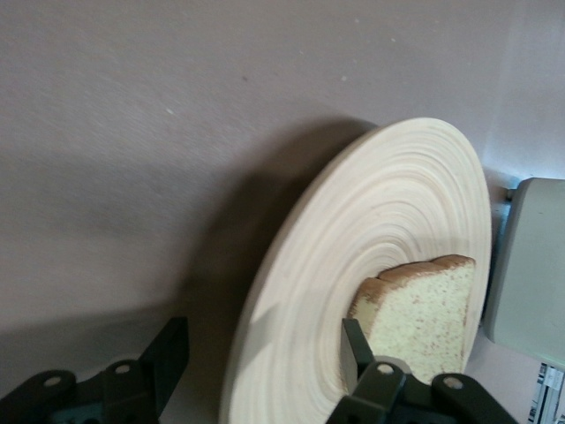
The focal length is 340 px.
sideways offset the toast at 418,319 vs gripper
right 11.3 cm

sideways offset the plate at 380,202 vs gripper
right 7.1 cm

How far is the plate at 380,202 from me, looking through this camera?
22.1 cm

How far does the toast at 418,319 lie from the point of view of this shot?
26.3 cm

